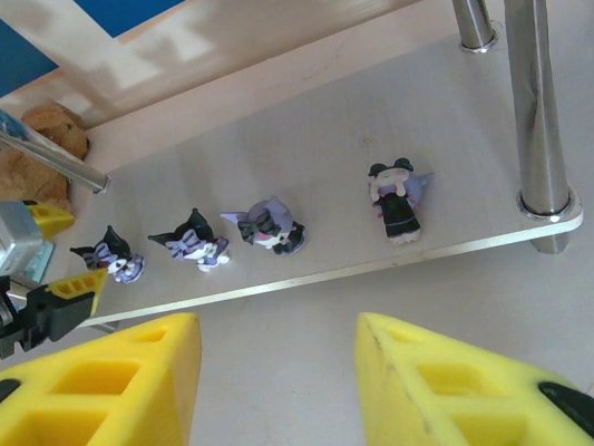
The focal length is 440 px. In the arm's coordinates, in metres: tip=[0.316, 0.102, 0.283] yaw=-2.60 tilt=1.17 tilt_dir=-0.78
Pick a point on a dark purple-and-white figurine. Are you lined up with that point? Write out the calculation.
Dark purple-and-white figurine: at (268, 225)
Spot straight below the gripper: below the picture
Offset right in the picture ~ -0.097 m
Offset up in the picture ~ 0.135 m
Picture right, in the arm's axes = (cos(yaw), sin(yaw)) = (cos(-2.60), sin(-2.60)) = (-0.857, -0.516)
Picture up, in the arm's axes = (-sin(yaw), cos(yaw)) = (0.516, -0.857)
Move = offset right * picture right + offset up * picture up = -0.097 * (-0.857, -0.516) + 0.135 * (0.516, -0.857) = (0.153, -0.066) m
Target = tip + move = (0.316, 0.102) + (0.153, -0.066) = (0.469, 0.036) m
Length of the move = sqrt(0.153**2 + (-0.066)**2) = 0.167 m
Lined up (within 0.02 m)? 0.167 >= 0.02, so no
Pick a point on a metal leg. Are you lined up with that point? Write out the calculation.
Metal leg: at (478, 36)
Spot straight below the gripper: below the picture
Offset right in the picture ~ 0.083 m
Offset up in the picture ~ 0.279 m
Picture right, in the arm's axes = (cos(yaw), sin(yaw)) = (cos(-2.60), sin(-2.60)) = (-0.857, -0.516)
Picture up, in the arm's axes = (-sin(yaw), cos(yaw)) = (0.516, -0.857)
Move = offset right * picture right + offset up * picture up = 0.083 * (-0.857, -0.516) + 0.279 * (0.516, -0.857) = (0.073, -0.282) m
Target = tip + move = (0.316, 0.102) + (0.073, -0.282) = (0.389, -0.180) m
Length of the move = sqrt(0.073**2 + (-0.282)**2) = 0.291 m
Lined up (within 0.02 m)? 0.291 >= 0.02, so no
